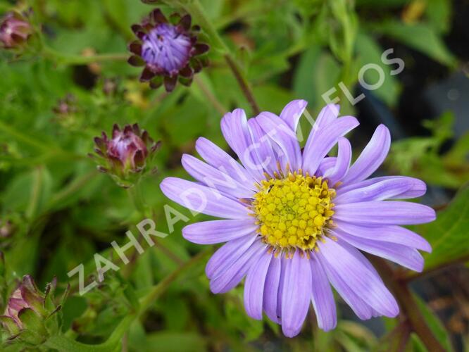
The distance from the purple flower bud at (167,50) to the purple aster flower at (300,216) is 4 cm.
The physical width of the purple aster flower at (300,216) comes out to 4 cm.
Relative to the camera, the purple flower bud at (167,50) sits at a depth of 15 cm.
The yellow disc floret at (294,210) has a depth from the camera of 14 cm.
